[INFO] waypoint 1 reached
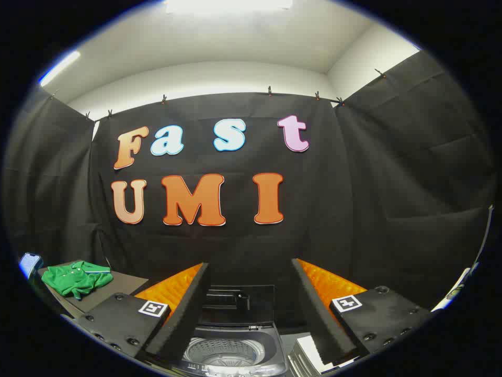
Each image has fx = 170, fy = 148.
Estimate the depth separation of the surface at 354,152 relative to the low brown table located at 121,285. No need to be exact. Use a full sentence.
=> Along the depth axis, the surface at 354,152 lies beyond the low brown table located at 121,285 by 33 inches.
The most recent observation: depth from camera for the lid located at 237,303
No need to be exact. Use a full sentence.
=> The lid located at 237,303 sits 19 inches from the camera.
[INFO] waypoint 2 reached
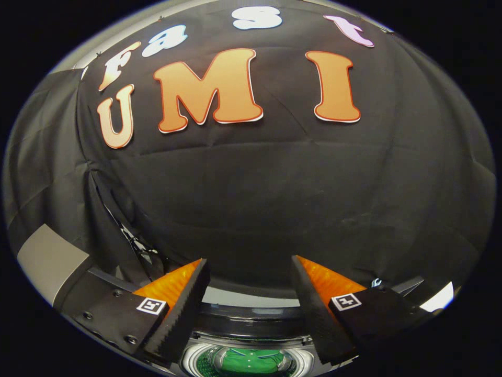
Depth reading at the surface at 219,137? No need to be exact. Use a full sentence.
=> The surface at 219,137 has a depth from the camera of 23 inches.
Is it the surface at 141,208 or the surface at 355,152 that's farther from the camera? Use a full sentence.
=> Ranking the surface at 141,208 and the surface at 355,152 by depth, the farther comes out as the surface at 141,208.
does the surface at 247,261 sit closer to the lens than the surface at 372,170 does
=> Nope
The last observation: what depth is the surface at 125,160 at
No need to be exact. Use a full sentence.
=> The scene depth at the surface at 125,160 is 27 inches.
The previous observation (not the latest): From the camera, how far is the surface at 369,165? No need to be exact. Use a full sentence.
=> The surface at 369,165 sits 43 inches from the camera.
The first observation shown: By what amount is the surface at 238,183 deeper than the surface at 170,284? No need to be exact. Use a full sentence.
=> The front-to-back separation from the surface at 170,284 back to the surface at 238,183 is 40 inches.
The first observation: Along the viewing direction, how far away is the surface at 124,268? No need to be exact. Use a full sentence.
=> From the lens, the surface at 124,268 is about 38 inches away.
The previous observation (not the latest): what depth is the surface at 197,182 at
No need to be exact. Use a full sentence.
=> In camera coordinates, the surface at 197,182 has a depth of 43 inches.
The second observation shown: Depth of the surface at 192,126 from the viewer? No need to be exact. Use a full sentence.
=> From the lens, the surface at 192,126 is about 22 inches away.
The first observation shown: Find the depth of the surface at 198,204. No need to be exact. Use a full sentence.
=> The surface at 198,204 sits 42 inches from the camera.
